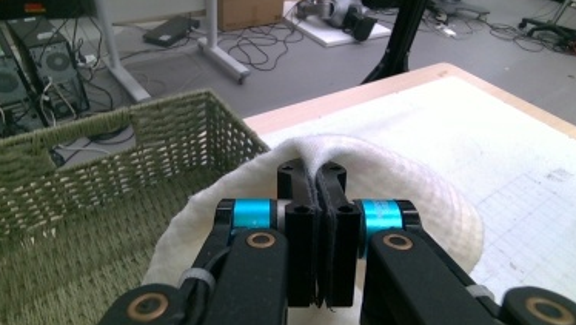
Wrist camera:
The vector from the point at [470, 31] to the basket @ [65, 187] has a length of 346.5 cm.
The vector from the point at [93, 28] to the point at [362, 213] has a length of 246.5 cm.
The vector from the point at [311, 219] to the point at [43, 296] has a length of 32.9 cm.
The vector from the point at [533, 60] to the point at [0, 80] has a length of 335.7 cm.
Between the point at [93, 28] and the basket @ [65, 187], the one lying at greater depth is the point at [93, 28].
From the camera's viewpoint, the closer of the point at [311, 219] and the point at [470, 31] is the point at [311, 219].
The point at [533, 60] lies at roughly 268.5 cm from the camera.
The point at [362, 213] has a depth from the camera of 8.3 cm.
